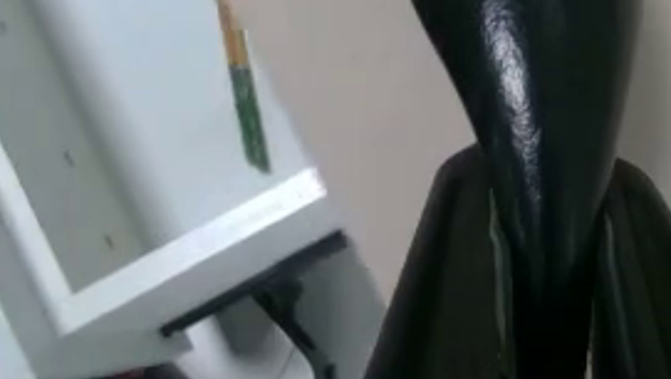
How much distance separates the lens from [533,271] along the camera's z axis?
3.86 inches

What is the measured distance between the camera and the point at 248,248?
493mm

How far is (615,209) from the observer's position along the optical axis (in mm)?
100

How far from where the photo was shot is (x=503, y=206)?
101 millimetres

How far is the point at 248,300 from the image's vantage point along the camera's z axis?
742 millimetres

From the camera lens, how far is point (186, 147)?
59.8cm

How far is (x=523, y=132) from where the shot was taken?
99 mm

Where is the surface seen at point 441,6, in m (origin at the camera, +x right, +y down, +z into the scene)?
(0.014, -0.024, 0.106)

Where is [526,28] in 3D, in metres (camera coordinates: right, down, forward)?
(0.024, -0.020, 0.099)

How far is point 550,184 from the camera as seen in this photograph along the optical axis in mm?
97

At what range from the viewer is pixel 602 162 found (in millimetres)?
99

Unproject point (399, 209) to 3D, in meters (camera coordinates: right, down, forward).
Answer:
(0.013, 0.004, 0.153)
